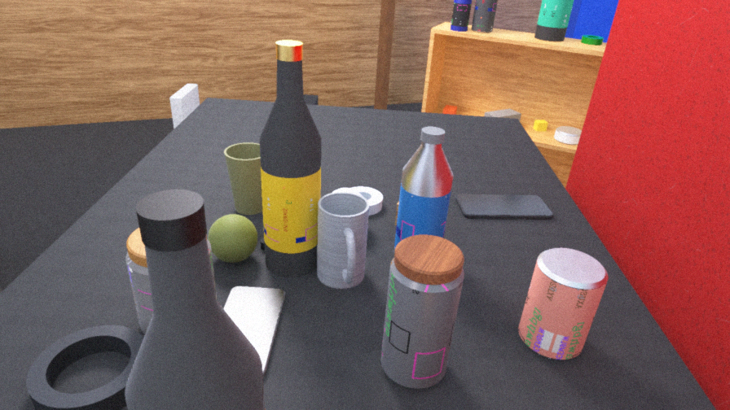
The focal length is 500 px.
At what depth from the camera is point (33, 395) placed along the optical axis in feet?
1.52

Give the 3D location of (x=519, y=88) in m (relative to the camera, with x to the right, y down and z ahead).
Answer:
(0.523, -0.396, 1.695)

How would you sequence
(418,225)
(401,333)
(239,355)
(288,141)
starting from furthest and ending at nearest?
(418,225)
(288,141)
(401,333)
(239,355)

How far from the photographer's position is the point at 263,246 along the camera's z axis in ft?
2.38

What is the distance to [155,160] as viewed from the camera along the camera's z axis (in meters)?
0.97

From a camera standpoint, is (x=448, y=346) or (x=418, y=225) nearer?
(x=448, y=346)

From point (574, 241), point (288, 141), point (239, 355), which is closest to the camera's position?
point (239, 355)

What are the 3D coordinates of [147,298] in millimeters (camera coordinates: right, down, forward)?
(-228, 98, 526)

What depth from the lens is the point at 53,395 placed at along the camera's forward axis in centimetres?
46.4

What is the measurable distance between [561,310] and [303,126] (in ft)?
1.16

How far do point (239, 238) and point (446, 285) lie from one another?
0.32 m

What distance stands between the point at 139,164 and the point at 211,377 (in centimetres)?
79.1

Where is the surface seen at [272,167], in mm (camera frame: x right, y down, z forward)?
(-111, -45, 602)

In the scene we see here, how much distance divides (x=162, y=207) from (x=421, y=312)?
0.970 ft

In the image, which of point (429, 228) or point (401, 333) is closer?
point (401, 333)

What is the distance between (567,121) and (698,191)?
87.3 cm

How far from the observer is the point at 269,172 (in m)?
0.61

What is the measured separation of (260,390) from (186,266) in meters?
0.10

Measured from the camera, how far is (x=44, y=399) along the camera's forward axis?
1.507 feet

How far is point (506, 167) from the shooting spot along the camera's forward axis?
1041 mm

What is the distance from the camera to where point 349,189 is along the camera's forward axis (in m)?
0.77

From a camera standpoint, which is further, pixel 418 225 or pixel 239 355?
pixel 418 225

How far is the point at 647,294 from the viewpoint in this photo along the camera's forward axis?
982 millimetres
